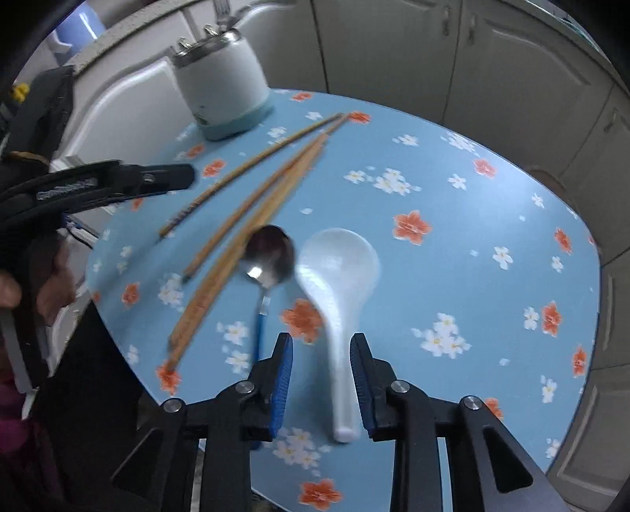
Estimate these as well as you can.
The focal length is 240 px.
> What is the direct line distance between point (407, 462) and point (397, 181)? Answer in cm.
Close to 20.1 cm.
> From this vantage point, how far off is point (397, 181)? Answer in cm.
Close to 19.1 cm.
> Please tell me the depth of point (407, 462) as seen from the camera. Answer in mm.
45 mm or so.
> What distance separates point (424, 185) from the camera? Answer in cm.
Maybe 18.6 cm.
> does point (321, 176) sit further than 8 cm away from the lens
yes
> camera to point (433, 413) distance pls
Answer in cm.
Roughly 6.1 cm from the viewpoint.
